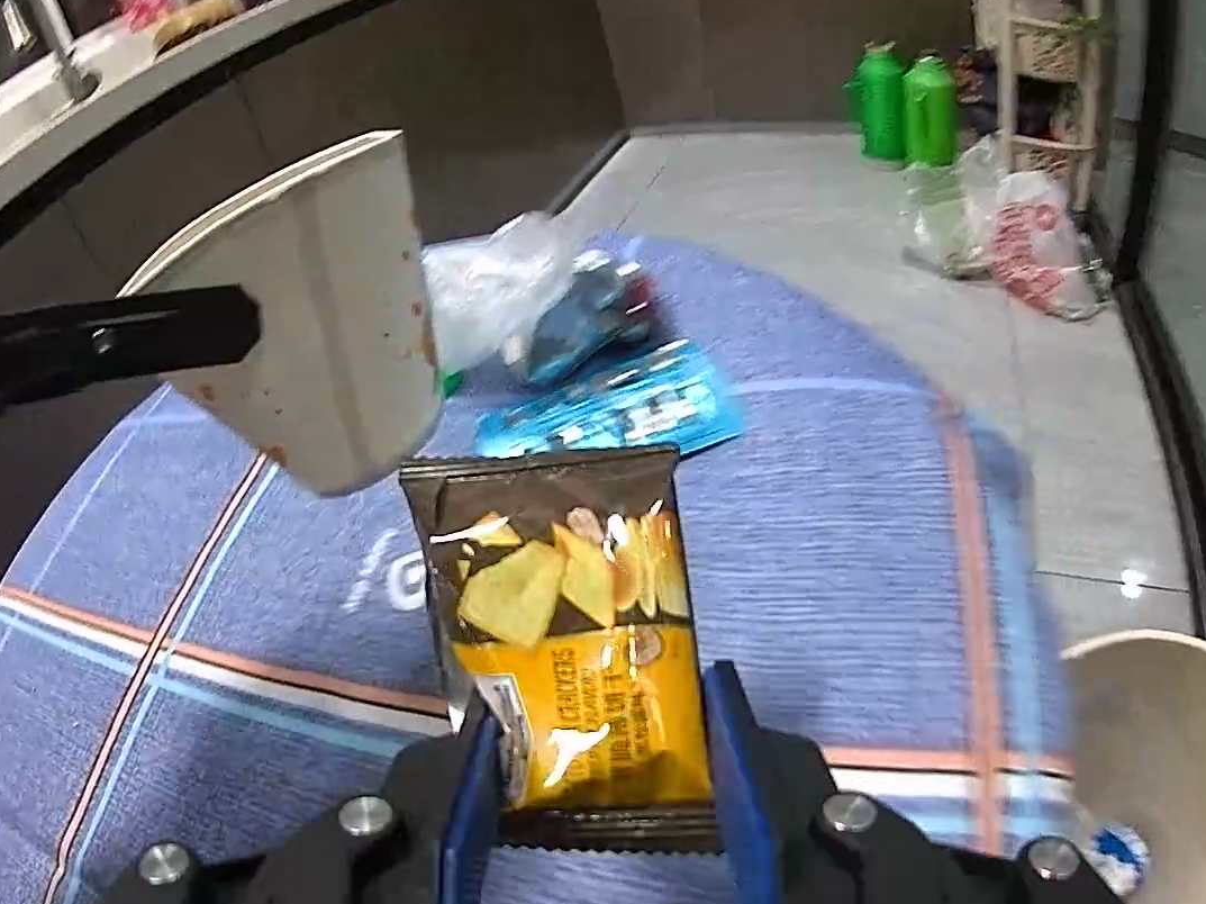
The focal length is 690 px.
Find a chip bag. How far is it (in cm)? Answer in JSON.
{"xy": [574, 638], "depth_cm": 10.2}
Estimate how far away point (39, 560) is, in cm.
31.1
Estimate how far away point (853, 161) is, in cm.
162.7
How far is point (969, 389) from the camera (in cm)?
101.4
